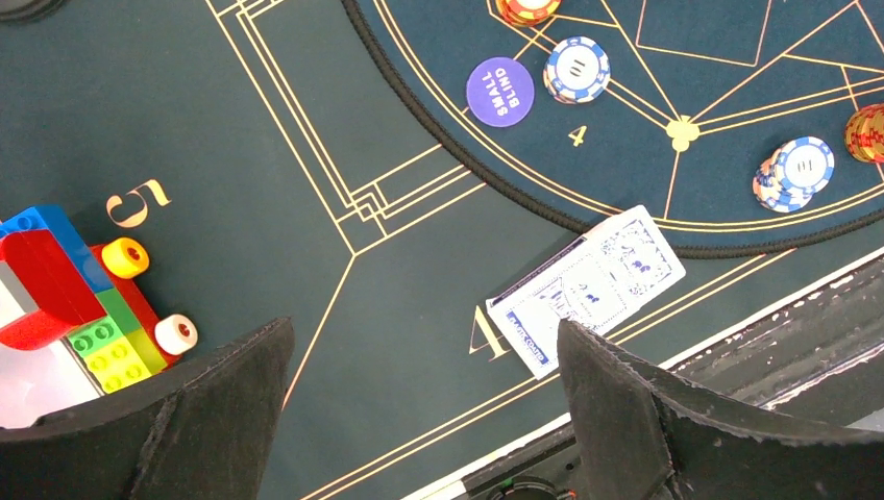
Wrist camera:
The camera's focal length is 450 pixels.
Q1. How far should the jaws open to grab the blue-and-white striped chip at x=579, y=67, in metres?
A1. 0.043 m.

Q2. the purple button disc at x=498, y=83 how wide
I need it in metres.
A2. 0.047 m.

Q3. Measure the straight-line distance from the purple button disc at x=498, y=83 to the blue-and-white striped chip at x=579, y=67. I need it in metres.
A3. 0.054 m.

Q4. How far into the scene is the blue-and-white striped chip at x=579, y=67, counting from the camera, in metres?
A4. 0.298 m.

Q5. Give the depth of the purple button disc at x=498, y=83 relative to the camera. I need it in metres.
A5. 0.311 m.

